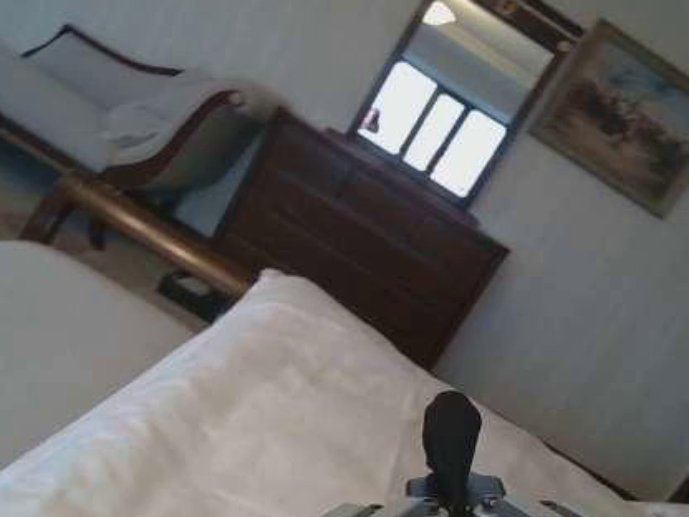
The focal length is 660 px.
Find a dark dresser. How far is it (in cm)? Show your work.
Position in the image: (320, 209)
Edges: (246, 174), (474, 302)
Span in the image = sqrt((474 - 246)^2 + (302 - 174)^2) = 261 px
Real span ≈ 113.9 cm
Depth = focal length * real span / span in the image = 660 * 113.9 / 261 = 288.0 cm
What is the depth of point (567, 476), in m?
1.349
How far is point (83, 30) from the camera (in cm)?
313.2
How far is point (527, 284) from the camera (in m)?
3.351
